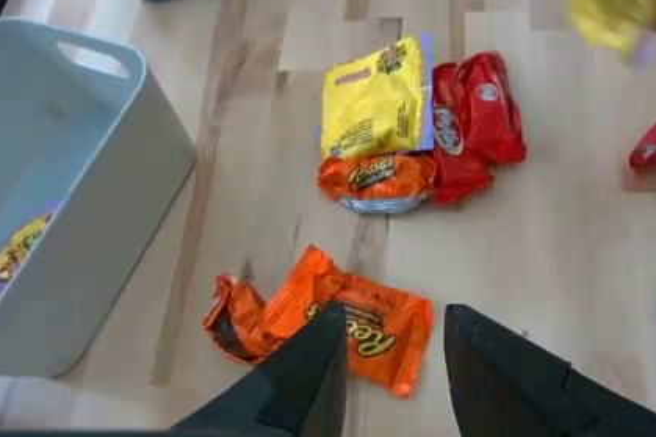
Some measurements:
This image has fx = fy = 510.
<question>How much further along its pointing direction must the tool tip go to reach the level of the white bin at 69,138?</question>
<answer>276 millimetres.</answer>
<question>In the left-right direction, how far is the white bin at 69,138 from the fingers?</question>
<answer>218 millimetres to the left.</answer>
